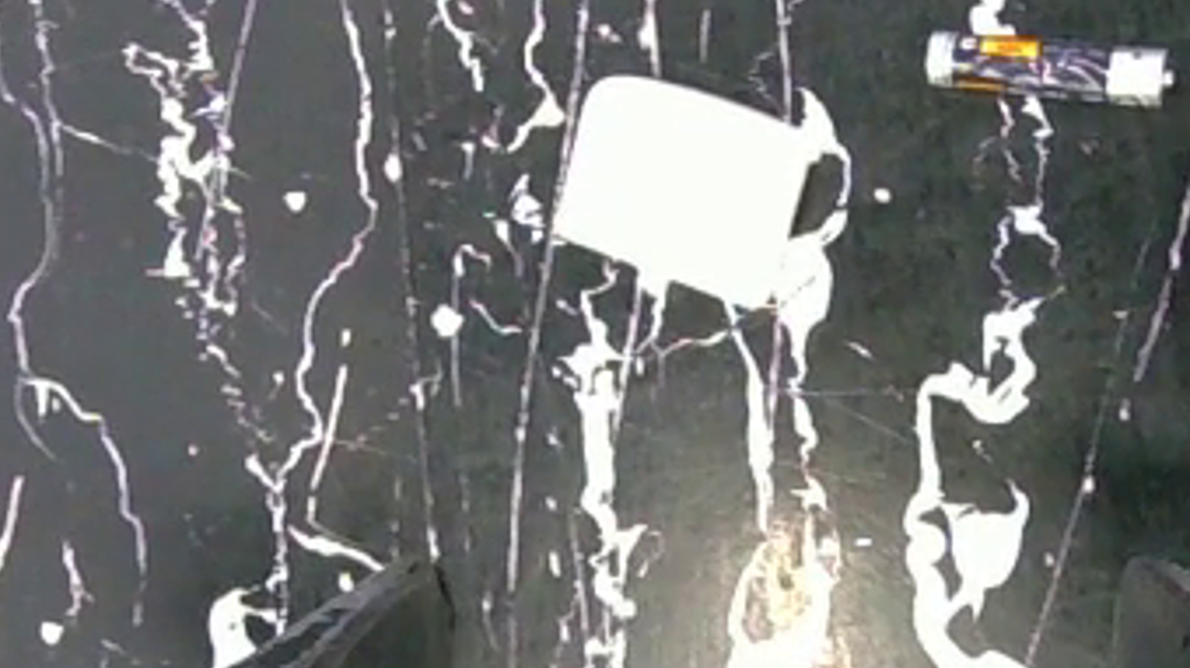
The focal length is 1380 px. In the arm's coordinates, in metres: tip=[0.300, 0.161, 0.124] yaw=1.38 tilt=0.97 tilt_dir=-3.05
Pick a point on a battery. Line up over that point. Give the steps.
Battery: at (1083, 71)
Going straight down, the gripper lands at: (1024, 553)
Offset right in the image ≈ 0.015 m
Offset up in the image ≈ 0.085 m
Image right, in the arm's axes = (cos(yaw), sin(yaw)) = (cos(1.38), sin(1.38)) = (0.190, 0.982)
Image up, in the arm's axes = (-sin(yaw), cos(yaw)) = (-0.982, 0.190)
Move = offset right × image right + offset up × image up = 0.015 × (0.190, 0.982) + 0.085 × (-0.982, 0.190) = (-0.081, 0.031) m
Target = tip + move = (0.300, 0.161) + (-0.081, 0.031) = (0.219, 0.192) m
Distance to move = √((-0.081)² + 0.031²) = 0.087 m
Already lined up (within 0.02 m)? 0.087 ≥ 0.02, so no
